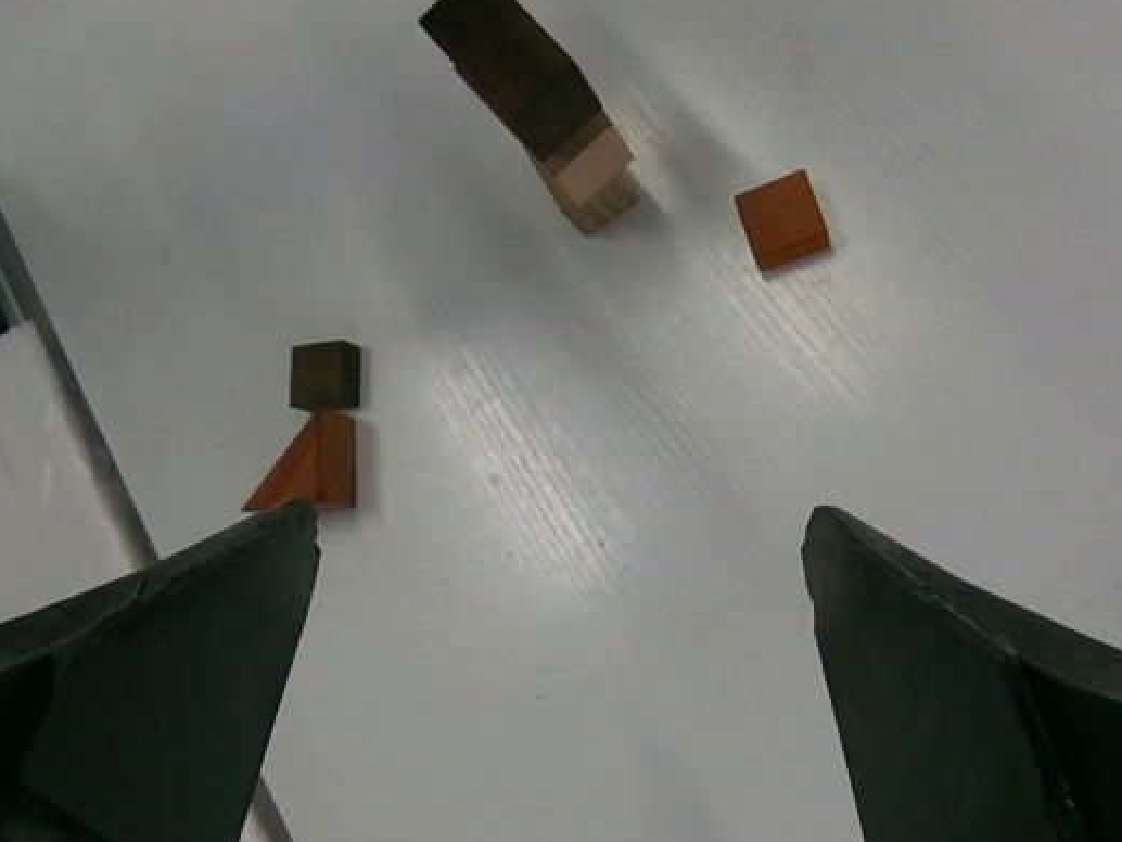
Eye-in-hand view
Question: From this photo, how wide is the small dark brown block at (326,372)?
1) 3 centimetres
2) 7 centimetres
3) 5 centimetres
Answer: 1)

Question: Could you estimate how far the small dark brown block at (326,372) is from the camera?
1) 40 centimetres
2) 63 centimetres
Answer: 1)

